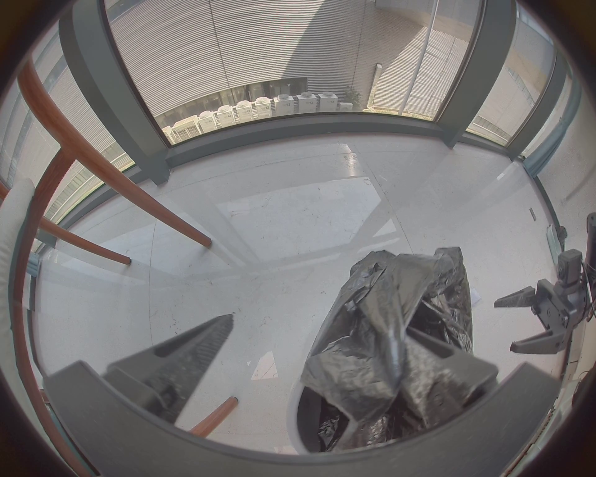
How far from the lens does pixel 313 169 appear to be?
0.501m

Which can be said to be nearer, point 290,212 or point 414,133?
point 290,212

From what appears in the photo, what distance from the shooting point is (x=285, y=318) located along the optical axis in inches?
13.62

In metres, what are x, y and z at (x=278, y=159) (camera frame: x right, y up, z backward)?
(-0.064, 0.276, -0.521)

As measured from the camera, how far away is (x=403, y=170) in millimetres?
514

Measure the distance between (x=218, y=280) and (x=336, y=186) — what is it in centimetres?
42.4

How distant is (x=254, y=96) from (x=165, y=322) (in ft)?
2.550

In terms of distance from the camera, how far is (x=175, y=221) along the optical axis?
283mm

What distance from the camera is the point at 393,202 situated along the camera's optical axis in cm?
46.0

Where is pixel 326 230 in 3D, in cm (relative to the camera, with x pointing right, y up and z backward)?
(7.6, 2.3, -42.3)

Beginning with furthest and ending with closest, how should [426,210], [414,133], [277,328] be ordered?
1. [414,133]
2. [426,210]
3. [277,328]

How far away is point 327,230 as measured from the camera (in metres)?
0.423

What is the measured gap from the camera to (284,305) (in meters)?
0.357

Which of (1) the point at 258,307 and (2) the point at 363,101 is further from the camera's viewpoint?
(2) the point at 363,101

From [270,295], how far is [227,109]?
650 millimetres

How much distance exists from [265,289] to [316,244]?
0.168 meters

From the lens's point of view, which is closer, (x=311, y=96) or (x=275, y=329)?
(x=275, y=329)

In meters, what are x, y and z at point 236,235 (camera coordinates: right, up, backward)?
(-0.164, 0.011, -0.419)

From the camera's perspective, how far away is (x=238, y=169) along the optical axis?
50.7 cm

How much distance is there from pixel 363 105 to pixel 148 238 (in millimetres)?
979

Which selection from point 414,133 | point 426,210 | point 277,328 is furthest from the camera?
point 414,133

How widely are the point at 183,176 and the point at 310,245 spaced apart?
53.5 centimetres

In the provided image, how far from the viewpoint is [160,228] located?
1.411 feet
